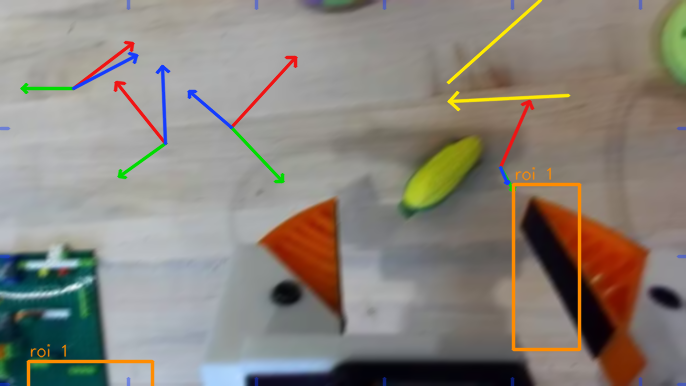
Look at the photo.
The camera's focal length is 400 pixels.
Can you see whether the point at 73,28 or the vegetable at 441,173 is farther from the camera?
The point at 73,28

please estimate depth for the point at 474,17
Approximately 36 cm

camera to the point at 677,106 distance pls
Approximately 34 cm

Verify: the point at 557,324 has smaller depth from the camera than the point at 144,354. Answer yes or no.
Yes

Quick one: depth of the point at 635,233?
Approximately 35 cm

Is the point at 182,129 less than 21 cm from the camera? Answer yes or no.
No

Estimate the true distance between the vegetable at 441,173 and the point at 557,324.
Approximately 18 cm

